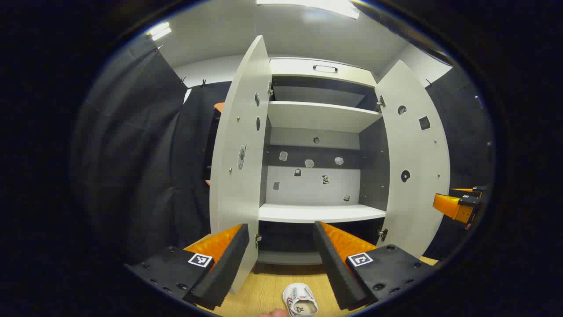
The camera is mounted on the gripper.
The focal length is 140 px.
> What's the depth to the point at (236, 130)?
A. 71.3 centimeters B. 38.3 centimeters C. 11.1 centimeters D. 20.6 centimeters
D
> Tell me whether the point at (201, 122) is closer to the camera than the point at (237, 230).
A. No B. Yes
A
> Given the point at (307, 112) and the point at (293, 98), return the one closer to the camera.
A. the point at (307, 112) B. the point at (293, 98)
A
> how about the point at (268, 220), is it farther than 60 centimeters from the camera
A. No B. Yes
A
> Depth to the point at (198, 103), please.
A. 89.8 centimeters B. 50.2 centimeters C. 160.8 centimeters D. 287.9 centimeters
A
